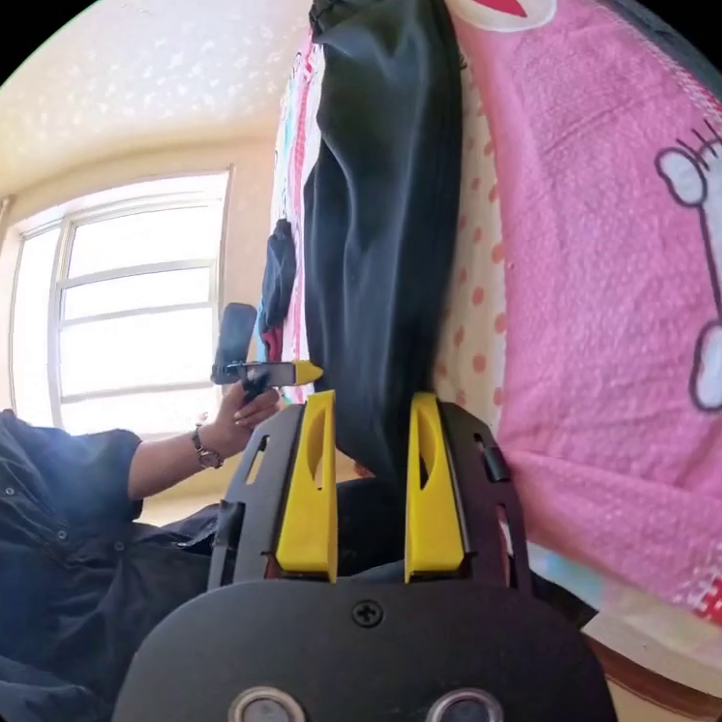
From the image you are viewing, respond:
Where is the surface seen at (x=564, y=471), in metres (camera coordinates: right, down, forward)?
(0.067, 0.034, 0.069)

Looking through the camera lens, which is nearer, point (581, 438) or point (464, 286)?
point (581, 438)

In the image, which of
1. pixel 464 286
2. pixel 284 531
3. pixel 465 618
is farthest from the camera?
pixel 464 286

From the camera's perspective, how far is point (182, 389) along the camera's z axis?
1.70m

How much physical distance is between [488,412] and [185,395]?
2080mm

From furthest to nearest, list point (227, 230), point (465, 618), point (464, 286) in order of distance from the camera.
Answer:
1. point (227, 230)
2. point (464, 286)
3. point (465, 618)

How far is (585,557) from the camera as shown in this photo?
0.179ft

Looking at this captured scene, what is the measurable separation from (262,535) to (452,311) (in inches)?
5.05

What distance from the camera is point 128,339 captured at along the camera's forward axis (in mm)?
1557

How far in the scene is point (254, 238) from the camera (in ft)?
5.22

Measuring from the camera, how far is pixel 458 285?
0.13 meters

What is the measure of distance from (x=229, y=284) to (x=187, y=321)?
475 mm

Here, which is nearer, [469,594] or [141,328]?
[469,594]

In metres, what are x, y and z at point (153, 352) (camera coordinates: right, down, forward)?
(-1.485, -0.111, 1.628)

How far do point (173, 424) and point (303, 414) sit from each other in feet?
6.93

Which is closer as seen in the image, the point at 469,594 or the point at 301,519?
the point at 469,594

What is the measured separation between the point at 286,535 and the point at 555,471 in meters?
0.09

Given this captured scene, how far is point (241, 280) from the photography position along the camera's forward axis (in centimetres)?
157.2

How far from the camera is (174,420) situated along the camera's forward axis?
5.498 ft

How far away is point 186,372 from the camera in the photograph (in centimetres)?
171.3

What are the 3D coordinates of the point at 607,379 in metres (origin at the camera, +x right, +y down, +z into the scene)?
(0.073, 0.003, 0.060)

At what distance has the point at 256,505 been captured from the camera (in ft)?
0.22
